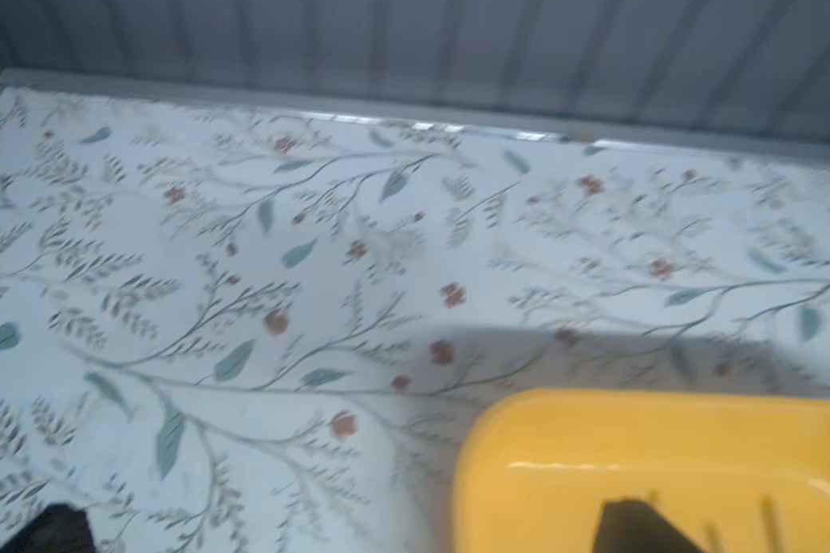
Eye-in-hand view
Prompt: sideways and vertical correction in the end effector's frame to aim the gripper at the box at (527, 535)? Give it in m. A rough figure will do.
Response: right: 0.10 metres and down: 0.17 metres

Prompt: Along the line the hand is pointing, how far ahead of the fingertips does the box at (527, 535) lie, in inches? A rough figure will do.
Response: 5 inches

